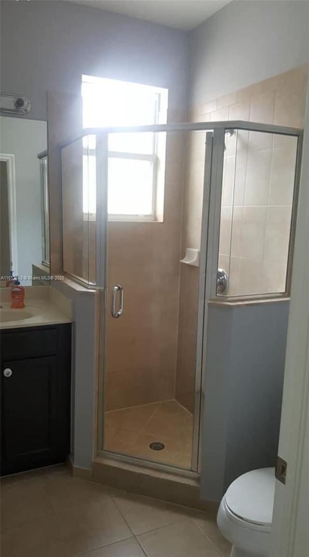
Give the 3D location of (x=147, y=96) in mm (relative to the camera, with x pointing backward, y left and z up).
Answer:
(-2922, 47, 1306)

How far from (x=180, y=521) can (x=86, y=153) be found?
204 cm

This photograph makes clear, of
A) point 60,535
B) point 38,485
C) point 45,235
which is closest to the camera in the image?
point 60,535

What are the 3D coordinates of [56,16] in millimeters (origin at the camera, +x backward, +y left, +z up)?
(-2479, 595, 1596)

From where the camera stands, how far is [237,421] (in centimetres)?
205

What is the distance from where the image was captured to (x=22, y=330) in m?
2.19

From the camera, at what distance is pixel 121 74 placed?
271 cm

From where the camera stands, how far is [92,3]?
8.27 ft

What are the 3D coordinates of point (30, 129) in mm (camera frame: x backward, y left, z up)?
(-2498, 763, 918)

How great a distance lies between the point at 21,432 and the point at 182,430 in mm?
1057

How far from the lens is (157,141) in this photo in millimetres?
2908

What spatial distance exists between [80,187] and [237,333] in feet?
4.30

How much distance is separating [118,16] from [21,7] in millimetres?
616

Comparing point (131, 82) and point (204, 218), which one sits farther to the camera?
point (131, 82)

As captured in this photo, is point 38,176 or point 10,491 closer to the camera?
point 10,491

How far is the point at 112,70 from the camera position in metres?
2.68

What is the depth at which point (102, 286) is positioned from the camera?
226 centimetres

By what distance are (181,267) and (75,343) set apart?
1.08m

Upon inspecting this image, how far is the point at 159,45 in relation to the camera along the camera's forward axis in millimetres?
2803

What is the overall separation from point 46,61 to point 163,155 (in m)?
0.95

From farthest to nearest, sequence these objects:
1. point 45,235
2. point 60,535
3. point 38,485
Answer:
point 45,235 → point 38,485 → point 60,535

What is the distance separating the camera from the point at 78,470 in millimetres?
2301

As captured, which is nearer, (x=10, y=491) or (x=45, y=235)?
(x=10, y=491)
